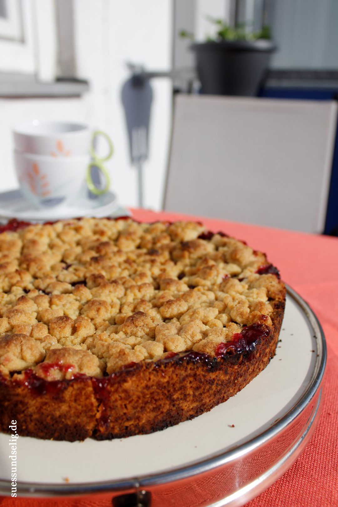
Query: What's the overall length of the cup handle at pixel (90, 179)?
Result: Best guess, 4.6 cm.
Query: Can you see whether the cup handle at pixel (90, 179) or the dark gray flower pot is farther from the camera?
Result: The dark gray flower pot sits farther back.
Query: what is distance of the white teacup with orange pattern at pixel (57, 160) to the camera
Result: Roughly 77.9 cm.
